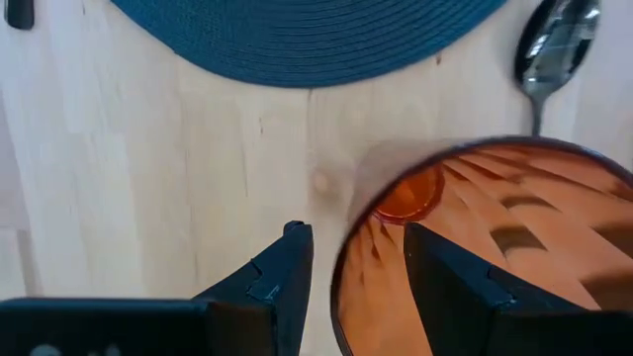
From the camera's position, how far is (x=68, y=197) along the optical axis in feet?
0.858

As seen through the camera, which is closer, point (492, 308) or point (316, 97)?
point (492, 308)

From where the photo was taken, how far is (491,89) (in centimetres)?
22.8

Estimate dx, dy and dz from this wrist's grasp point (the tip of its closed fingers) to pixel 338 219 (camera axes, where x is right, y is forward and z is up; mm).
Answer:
(5, 141, -11)

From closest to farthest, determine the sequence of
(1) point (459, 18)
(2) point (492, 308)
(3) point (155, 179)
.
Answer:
(2) point (492, 308), (1) point (459, 18), (3) point (155, 179)

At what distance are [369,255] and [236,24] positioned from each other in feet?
0.654

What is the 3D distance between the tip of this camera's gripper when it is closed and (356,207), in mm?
140

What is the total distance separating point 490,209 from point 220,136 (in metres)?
0.211

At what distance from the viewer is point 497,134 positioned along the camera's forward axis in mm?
233

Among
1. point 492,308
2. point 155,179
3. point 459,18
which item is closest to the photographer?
point 492,308

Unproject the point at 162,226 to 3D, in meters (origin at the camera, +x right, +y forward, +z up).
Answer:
(-0.128, 0.261, -0.038)

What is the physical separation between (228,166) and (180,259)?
0.090 m

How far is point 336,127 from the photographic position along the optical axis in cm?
23.9

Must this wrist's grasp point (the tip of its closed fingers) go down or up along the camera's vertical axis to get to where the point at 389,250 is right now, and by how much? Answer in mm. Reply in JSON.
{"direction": "down", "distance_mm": 35}

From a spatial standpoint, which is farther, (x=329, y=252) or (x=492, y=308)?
(x=329, y=252)

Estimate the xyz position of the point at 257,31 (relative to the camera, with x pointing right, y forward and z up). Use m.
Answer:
(-0.044, 0.229, 0.108)

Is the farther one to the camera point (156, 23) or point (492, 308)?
point (156, 23)

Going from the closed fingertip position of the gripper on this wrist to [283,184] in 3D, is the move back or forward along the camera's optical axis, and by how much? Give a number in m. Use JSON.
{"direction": "forward", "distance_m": 0.139}

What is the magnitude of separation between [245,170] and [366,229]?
10.5 cm

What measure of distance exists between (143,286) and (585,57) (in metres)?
0.374

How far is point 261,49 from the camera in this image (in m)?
0.232

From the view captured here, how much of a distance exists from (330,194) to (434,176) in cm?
7.9

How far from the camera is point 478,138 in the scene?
0.768 feet

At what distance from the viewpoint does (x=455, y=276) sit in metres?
0.067

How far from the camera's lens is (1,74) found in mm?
248

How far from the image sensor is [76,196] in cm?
26.1

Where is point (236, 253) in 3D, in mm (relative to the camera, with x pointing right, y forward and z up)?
(-67, 260, -59)
